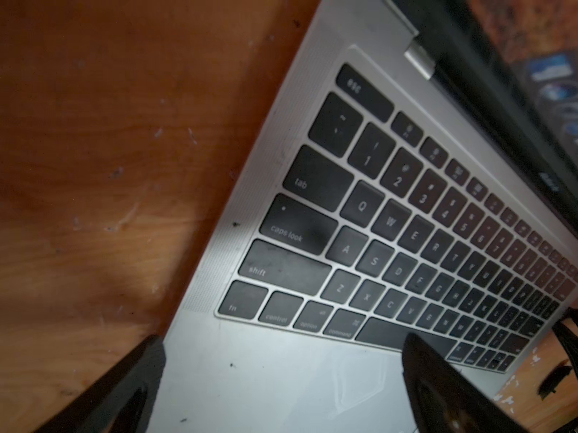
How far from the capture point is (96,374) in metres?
0.101

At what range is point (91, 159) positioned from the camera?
7.2 cm

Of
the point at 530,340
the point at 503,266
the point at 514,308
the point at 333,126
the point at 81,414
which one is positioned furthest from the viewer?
the point at 530,340

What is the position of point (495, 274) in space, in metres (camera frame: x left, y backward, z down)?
(-0.132, -0.163, 0.035)

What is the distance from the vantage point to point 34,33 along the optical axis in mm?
58

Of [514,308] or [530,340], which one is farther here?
[530,340]

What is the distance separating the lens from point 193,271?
94 millimetres

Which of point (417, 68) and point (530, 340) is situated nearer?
point (417, 68)

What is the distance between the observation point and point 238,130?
0.083m

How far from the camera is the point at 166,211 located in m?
0.086

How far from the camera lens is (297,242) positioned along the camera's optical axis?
10.2 centimetres

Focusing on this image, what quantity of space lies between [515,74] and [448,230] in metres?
0.069

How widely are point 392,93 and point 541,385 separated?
42.0 centimetres

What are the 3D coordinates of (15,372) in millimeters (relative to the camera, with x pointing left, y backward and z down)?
(104, -89, 55)

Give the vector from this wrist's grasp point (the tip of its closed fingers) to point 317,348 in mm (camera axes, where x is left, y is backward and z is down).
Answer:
(-19, -34, 17)

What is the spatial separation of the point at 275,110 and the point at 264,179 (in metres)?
0.022

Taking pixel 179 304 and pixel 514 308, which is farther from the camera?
pixel 514 308

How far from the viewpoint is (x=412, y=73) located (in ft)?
0.297

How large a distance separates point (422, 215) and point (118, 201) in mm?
128

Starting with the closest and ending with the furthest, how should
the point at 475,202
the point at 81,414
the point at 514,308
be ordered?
the point at 81,414 < the point at 475,202 < the point at 514,308

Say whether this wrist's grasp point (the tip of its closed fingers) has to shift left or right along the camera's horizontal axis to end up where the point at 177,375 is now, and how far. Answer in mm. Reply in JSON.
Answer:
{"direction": "left", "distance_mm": 45}

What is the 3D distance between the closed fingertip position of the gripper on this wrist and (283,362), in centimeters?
3.7

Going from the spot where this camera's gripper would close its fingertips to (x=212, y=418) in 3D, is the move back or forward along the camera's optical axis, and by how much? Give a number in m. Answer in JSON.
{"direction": "forward", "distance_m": 0.027}

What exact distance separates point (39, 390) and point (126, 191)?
8.8cm

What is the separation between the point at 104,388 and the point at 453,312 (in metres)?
0.186

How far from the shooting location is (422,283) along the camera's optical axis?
0.463 ft

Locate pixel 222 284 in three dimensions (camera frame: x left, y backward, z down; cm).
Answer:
(2.7, -9.7, 2.6)
